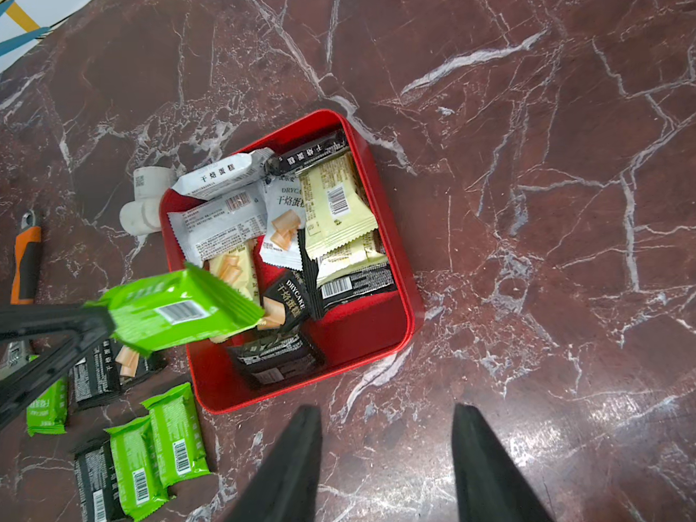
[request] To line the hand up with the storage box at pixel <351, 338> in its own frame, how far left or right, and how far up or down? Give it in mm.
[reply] left: 30mm, down: 138mm
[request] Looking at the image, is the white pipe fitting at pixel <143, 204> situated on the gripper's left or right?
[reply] left
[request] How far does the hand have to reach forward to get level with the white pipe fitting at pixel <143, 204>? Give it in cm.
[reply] 25.7cm
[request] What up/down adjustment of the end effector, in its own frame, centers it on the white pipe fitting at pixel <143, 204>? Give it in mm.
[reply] down: 58mm
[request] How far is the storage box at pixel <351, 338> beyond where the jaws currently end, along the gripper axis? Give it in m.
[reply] 0.173m
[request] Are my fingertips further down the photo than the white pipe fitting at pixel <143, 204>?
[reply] yes
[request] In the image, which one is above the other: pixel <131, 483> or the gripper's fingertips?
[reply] the gripper's fingertips
